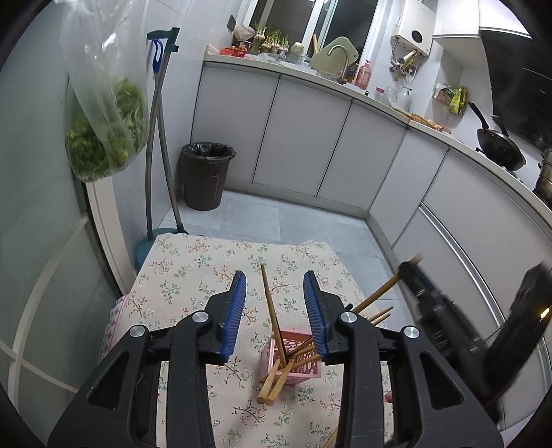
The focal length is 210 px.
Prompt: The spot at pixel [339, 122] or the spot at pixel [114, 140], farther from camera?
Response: The spot at pixel [339, 122]

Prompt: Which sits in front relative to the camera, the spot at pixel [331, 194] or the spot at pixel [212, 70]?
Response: The spot at pixel [212, 70]

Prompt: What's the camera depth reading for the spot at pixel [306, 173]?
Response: About 122.7 cm

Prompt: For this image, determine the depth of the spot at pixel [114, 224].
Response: About 33.3 cm

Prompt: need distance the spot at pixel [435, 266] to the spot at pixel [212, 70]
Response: About 142.9 cm

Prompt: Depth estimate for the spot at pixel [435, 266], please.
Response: About 74.3 cm

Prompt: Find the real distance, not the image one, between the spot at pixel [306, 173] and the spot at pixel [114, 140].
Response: About 116.2 cm

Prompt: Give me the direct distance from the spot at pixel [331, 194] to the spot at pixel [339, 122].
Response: About 46.4 cm

